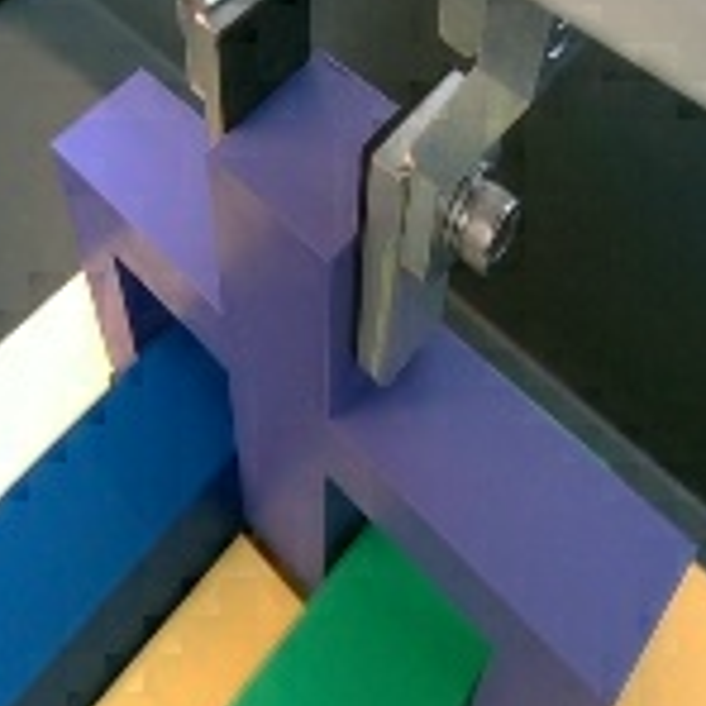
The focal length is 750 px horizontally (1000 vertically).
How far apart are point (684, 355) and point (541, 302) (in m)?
0.054

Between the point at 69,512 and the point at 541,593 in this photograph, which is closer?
the point at 541,593

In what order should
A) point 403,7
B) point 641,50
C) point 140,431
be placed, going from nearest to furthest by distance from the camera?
1. point 641,50
2. point 140,431
3. point 403,7

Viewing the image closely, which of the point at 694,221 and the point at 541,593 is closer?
the point at 541,593

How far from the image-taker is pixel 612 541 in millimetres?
141

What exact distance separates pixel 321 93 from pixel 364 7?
0.185 meters

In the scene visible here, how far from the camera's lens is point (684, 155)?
0.254 meters

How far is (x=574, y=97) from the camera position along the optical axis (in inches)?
10.64

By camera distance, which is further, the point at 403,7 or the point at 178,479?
the point at 403,7

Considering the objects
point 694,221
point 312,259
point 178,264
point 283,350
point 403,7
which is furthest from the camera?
point 403,7

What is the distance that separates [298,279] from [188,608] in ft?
0.305

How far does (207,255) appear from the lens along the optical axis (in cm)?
17.1

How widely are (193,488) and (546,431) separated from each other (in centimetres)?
8.5

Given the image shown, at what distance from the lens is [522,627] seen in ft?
0.437

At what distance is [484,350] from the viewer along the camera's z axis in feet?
1.028

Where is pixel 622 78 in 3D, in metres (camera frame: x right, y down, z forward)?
(0.088, -0.067, 0.259)

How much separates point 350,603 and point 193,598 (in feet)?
0.165

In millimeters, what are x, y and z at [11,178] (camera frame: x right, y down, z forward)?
(-168, -65, 356)

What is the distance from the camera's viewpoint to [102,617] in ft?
0.553

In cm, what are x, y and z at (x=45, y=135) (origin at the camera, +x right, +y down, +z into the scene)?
(-15.7, -8.3, 37.2)

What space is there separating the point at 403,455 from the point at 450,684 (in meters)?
0.043

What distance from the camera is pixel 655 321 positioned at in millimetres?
276

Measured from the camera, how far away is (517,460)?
148mm
